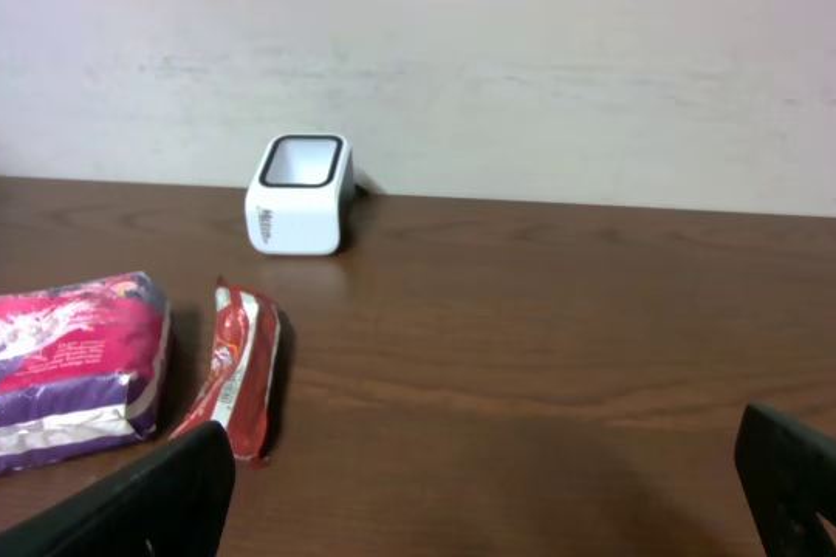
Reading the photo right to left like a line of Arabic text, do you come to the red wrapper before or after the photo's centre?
after
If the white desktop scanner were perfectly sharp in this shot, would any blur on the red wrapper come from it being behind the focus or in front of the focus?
in front of the focus
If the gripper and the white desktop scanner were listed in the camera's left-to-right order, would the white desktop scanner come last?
no
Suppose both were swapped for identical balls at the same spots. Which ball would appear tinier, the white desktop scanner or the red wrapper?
the white desktop scanner
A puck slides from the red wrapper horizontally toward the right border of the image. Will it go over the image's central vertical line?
yes
